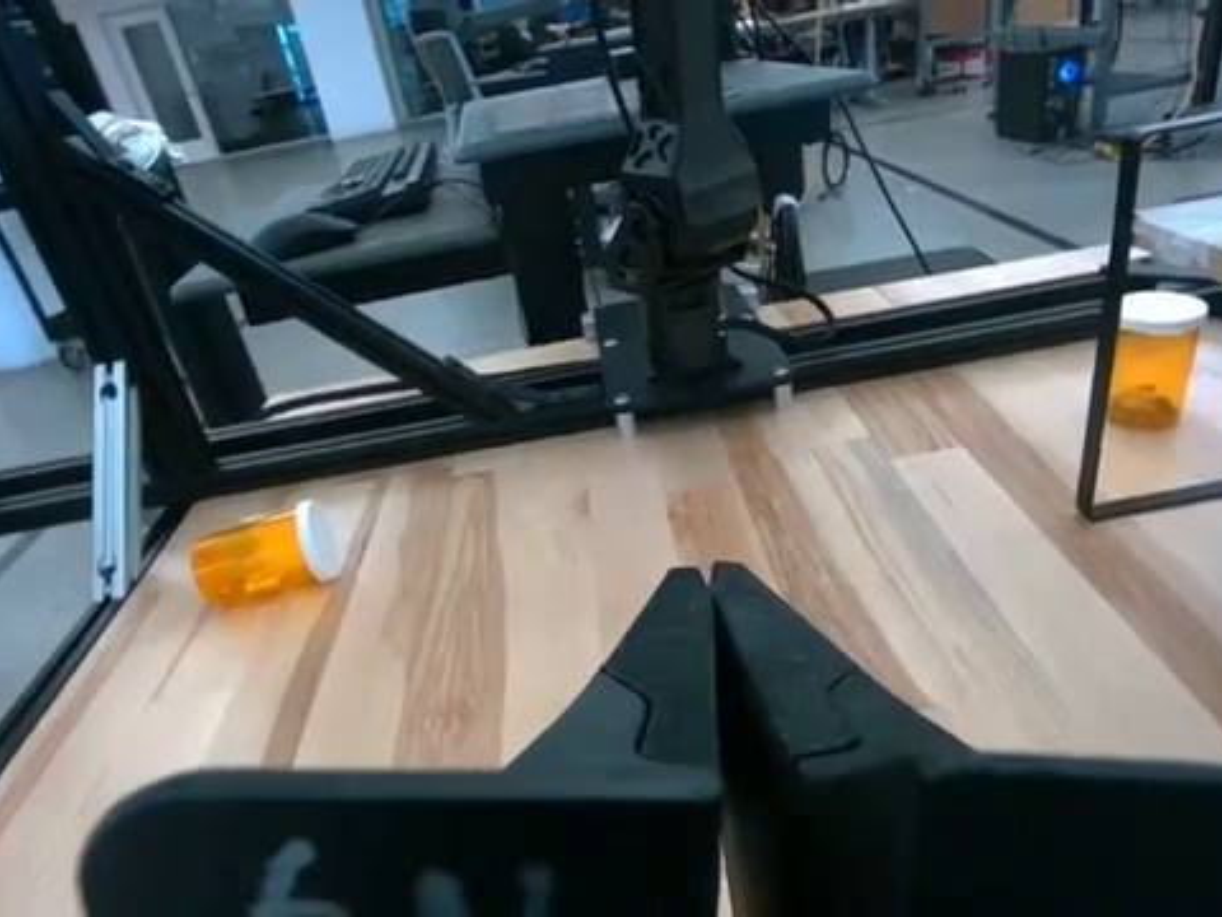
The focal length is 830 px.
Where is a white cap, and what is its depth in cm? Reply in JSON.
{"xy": [314, 526], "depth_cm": 45.0}
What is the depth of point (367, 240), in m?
0.906
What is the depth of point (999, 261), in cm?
301.9
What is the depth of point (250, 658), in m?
0.413
